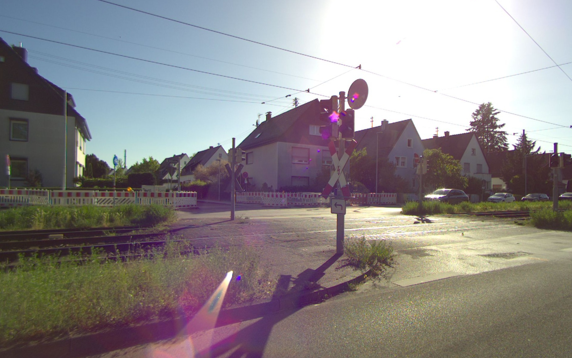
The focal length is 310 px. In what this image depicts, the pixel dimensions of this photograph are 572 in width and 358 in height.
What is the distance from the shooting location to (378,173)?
140 feet

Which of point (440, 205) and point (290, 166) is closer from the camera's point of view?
point (440, 205)

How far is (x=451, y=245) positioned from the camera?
7559mm

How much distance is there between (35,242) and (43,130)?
20.9 metres

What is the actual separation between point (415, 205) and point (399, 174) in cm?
2638

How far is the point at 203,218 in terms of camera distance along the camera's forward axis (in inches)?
486

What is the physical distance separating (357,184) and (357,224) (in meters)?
24.5

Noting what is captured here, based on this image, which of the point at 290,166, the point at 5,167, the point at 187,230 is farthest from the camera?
the point at 290,166

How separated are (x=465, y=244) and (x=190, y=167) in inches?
2333

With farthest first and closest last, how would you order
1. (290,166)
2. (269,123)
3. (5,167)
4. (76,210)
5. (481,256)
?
(269,123)
(290,166)
(5,167)
(76,210)
(481,256)

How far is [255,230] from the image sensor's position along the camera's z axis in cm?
941

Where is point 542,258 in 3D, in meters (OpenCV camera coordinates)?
(5.35, 1.60, 6.35)

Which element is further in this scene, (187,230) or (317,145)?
(317,145)

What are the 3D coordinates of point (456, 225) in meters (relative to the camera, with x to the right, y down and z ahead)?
(6.37, 1.66, 11.47)

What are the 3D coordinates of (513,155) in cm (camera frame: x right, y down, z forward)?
(3918, -397, 5267)

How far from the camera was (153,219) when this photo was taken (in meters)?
11.4

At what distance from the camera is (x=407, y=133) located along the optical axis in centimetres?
4396

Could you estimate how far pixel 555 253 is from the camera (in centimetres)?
697

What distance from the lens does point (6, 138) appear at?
23.0 metres

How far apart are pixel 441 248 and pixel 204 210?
1202 cm

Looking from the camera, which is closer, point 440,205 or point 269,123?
point 440,205

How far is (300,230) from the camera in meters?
9.25

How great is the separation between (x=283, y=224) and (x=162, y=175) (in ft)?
232
